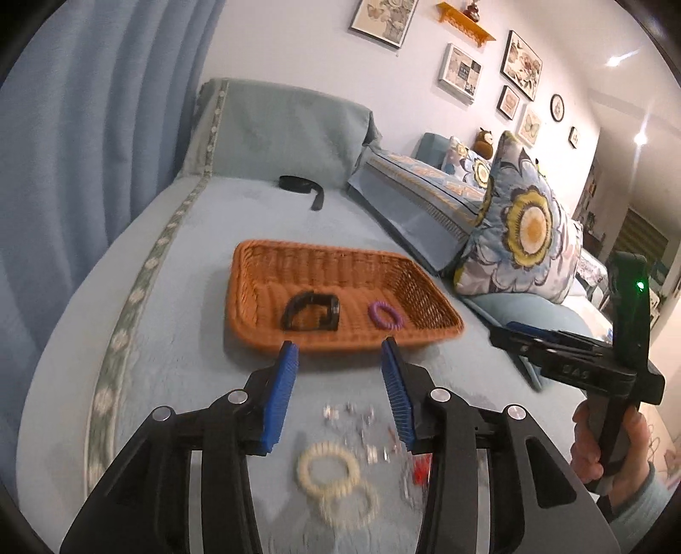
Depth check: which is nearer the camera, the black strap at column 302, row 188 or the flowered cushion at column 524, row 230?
The flowered cushion
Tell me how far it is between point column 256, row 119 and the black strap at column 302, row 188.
37.6cm
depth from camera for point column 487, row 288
50.8cm
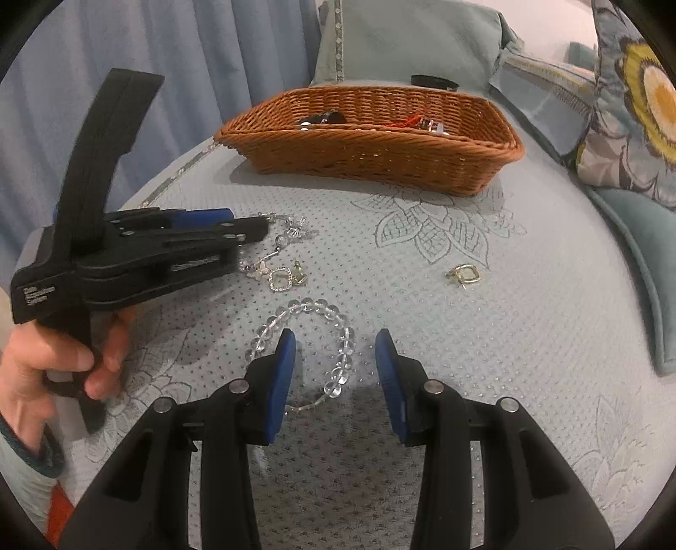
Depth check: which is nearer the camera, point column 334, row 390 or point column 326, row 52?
Point column 334, row 390
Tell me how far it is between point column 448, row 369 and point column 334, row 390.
5.7cm
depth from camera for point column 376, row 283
15.3cm
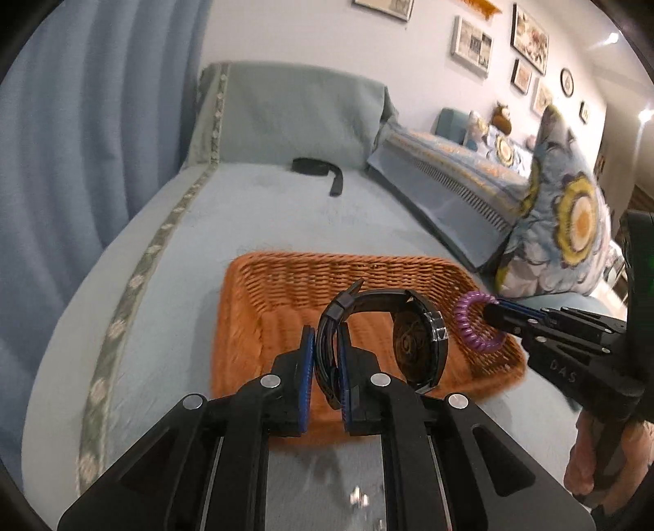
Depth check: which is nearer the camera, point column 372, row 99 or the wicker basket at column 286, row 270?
The wicker basket at column 286, row 270
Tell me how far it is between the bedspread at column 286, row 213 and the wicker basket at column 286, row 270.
27.3cm
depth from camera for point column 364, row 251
43.0cm
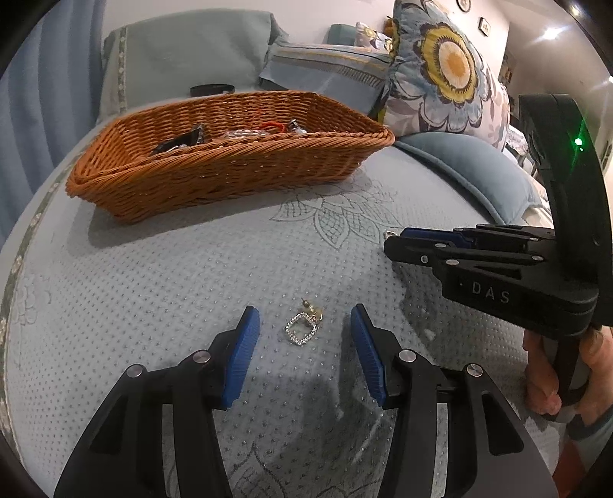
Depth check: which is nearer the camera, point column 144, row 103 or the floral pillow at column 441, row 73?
The floral pillow at column 441, row 73
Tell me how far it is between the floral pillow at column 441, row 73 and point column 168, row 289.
51.6cm
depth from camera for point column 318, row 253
16.1cm
